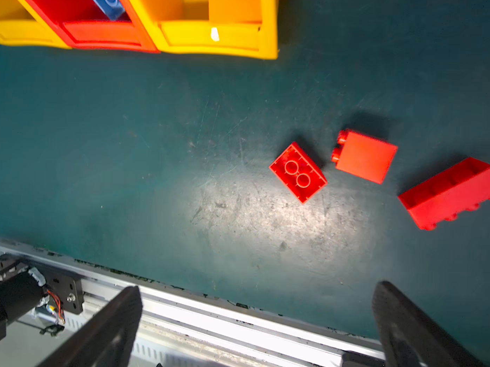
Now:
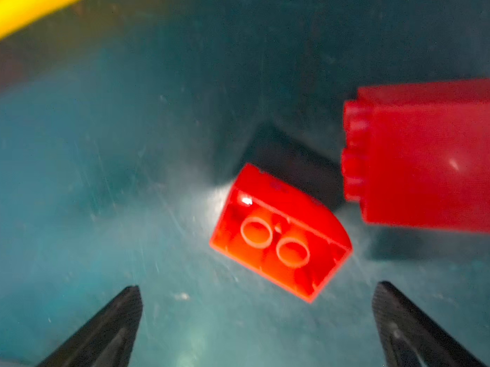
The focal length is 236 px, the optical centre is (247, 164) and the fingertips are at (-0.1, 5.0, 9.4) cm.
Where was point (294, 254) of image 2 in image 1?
[303, 181]
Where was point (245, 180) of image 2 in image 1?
[294, 145]
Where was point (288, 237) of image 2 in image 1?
[303, 173]
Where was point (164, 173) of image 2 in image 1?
[248, 133]
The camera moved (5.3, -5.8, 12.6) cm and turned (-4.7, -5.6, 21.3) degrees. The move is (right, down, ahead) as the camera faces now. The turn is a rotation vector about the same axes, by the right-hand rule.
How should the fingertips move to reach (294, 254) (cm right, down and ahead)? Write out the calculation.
In image 1: (303, 181)
Lens distortion: small
Without the rotation = (303, 181) rotated by (4.7, 5.6, -21.3) degrees = (326, 136)
Disparity in y = 136 − 254 = -118 px
Pixels from centre = 136 − 164 = -28 px
Depth = (focal length × move down − pixels from centre × move ahead) ÷ disparity = (236 × (-5.8) − (-28) × 12.6) ÷ (-118) = (-1368.8 − (-352.8)) ÷ (-118) = -1016 ÷ (-118) = 8.6 cm
Right of the camera ≈ 1.7 cm
Down from the camera ≈ 3.1 cm
From the fingertips = (right, down, depth) − fingertips = (1.7, 3.1, 8.6) − (-0.1, 5.0, 9.4) = (1.8, -1.9, -0.8) cm
Between the fingers? no
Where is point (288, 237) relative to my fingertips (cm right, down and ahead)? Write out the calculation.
In image 1: (303, 173)
Lens distortion: small
Without the rotation = (303, 173) rotated by (4.7, 5.6, -21.3) degrees = (324, 128)
Disparity in y = 128 − 237 = -109 px
Pixels from centre = 128 − 164 = -36 px
Depth = (focal length × move down − pixels from centre × move ahead) ÷ disparity = (236 × (-5.8) − (-36) × 12.6) ÷ (-109) = (-1368.8 − (-453.6)) ÷ (-109) = -915.2 ÷ (-109) = 8.4 cm
Right of the camera ≈ 1.5 cm
Down from the camera ≈ 2.4 cm
From the fingertips = (right, down, depth) − fingertips = (1.5, 2.4, 8.4) − (-0.1, 5.0, 9.4) = (1.6, -2.6, -1.0) cm
Between the fingers? no
